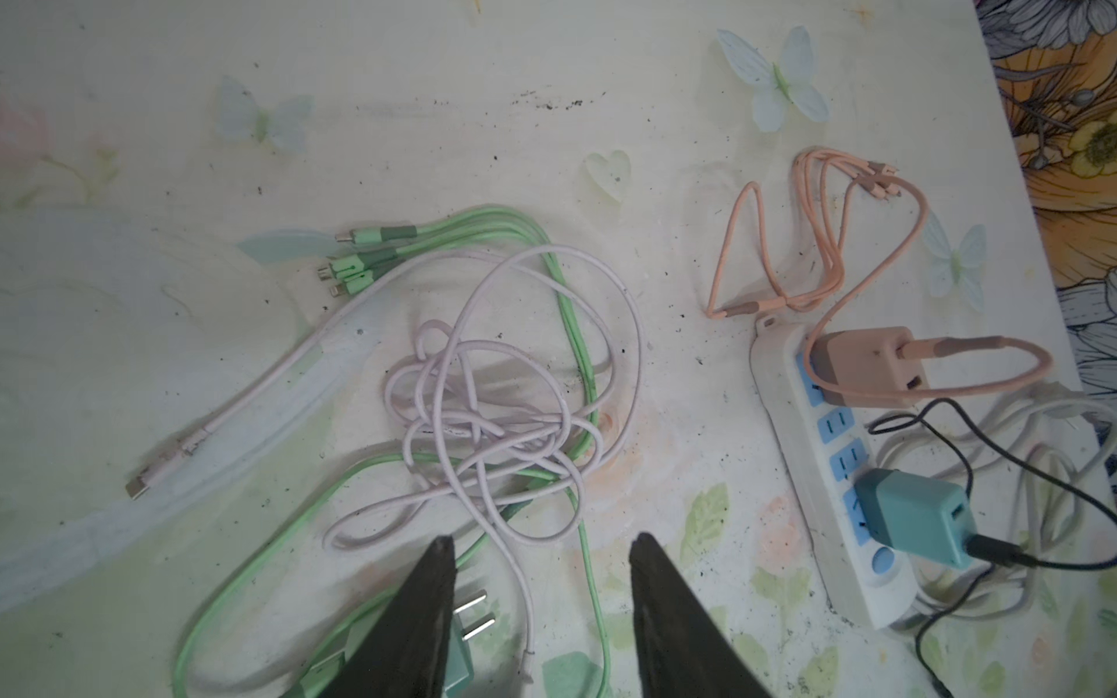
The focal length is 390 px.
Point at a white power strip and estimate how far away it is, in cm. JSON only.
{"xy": [867, 573], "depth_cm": 25.3}
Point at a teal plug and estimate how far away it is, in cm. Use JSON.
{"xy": [917, 510], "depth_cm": 22.6}
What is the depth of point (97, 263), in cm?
17.1
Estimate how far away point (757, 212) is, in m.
0.30
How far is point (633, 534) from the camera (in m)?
0.24
